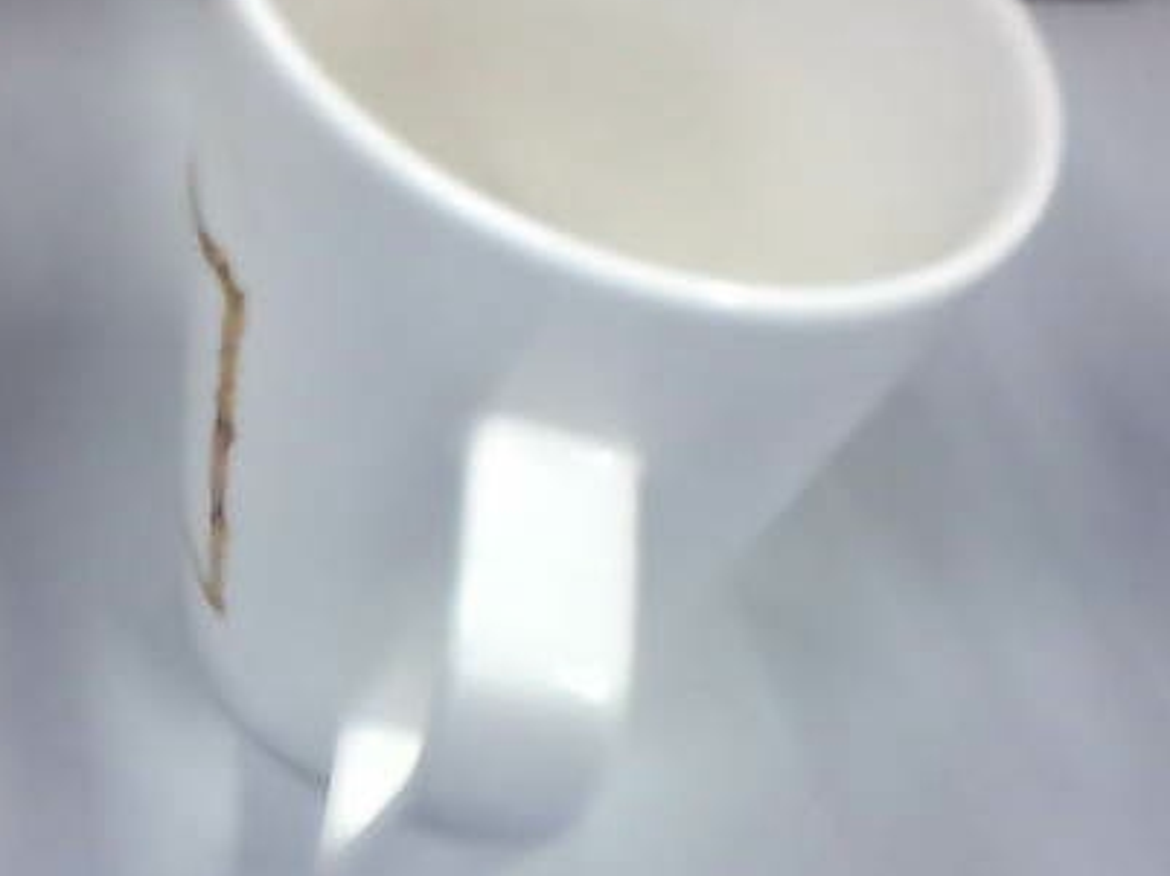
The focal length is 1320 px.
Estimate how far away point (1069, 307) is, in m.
0.307
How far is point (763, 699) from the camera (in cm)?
22.4
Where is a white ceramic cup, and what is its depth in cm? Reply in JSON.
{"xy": [624, 117], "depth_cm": 16.8}
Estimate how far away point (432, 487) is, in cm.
12.2
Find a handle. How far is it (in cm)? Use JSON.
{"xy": [481, 734], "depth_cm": 10.7}
